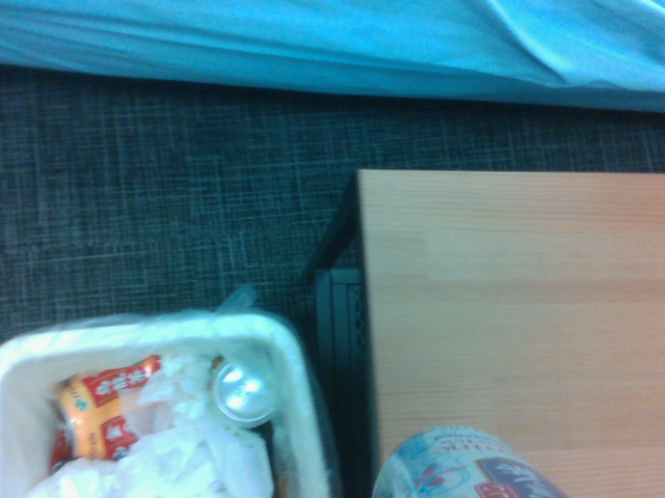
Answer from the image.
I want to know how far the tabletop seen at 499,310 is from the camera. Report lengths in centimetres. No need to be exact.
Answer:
approximately 37 cm
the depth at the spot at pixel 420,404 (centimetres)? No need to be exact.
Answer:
approximately 36 cm
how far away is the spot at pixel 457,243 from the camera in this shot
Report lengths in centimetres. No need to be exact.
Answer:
approximately 37 cm
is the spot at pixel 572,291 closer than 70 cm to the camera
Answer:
yes
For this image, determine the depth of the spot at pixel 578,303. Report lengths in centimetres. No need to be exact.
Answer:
approximately 38 cm
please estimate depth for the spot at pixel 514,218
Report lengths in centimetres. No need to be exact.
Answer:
approximately 38 cm
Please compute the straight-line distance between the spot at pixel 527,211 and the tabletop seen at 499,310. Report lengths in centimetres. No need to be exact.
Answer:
approximately 6 cm
